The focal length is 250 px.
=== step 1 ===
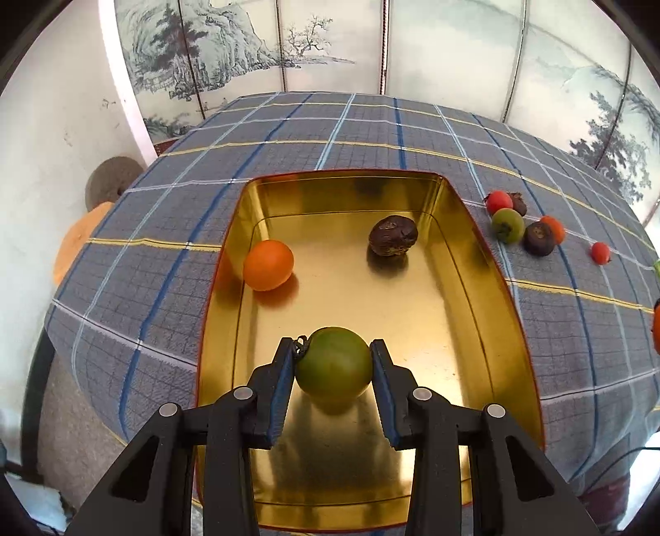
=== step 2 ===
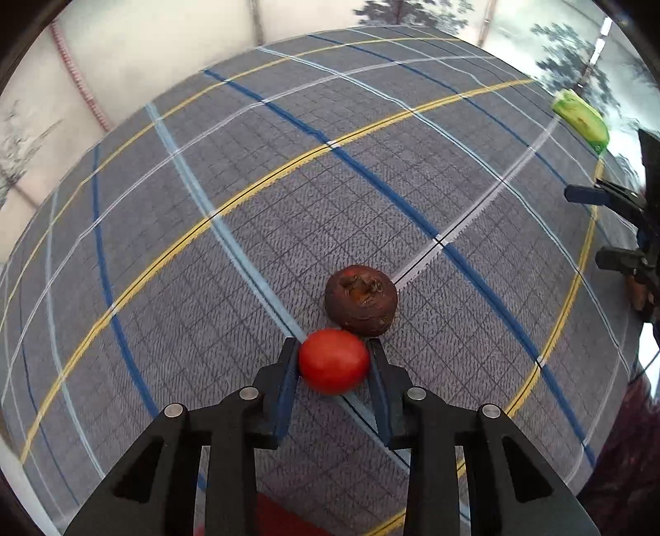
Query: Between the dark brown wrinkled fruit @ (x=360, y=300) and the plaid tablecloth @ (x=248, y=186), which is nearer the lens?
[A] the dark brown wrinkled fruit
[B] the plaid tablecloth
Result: [A]
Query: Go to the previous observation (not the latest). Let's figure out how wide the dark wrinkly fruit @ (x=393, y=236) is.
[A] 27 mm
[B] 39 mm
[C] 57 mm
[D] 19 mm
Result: [B]
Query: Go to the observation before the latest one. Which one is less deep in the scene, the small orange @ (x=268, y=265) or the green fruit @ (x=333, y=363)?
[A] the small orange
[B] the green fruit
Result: [B]
